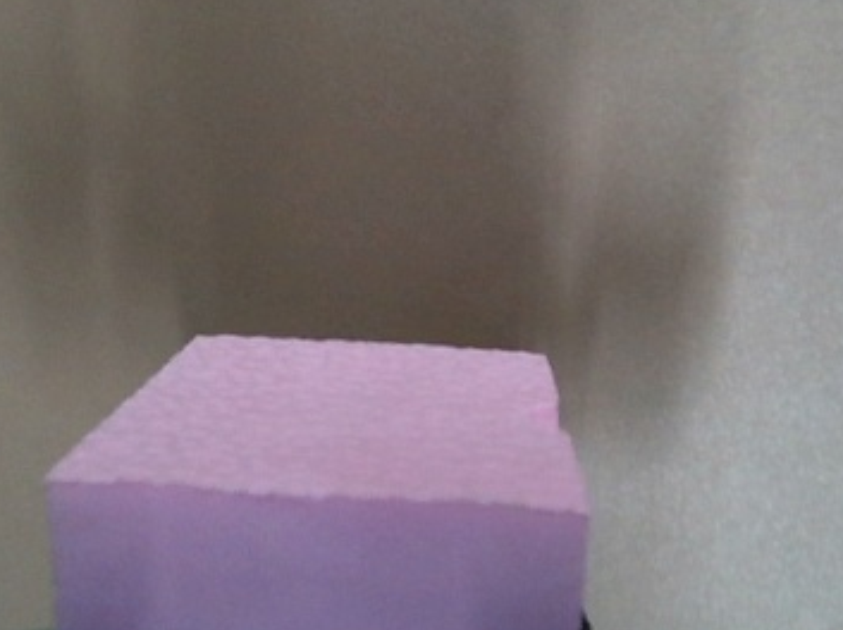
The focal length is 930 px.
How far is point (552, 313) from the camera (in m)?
0.172
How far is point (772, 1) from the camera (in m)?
0.153
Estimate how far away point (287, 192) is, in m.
0.177
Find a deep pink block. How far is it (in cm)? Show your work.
Position in the image: (318, 540)
Edge pixels: (58, 582), (581, 582)
Apparent size = 581 - 58 = 523 px
Real size ≈ 5.8 cm
Depth = focal length · real size / apparent size = 930 · 5.8 / 523 = 10.3 cm
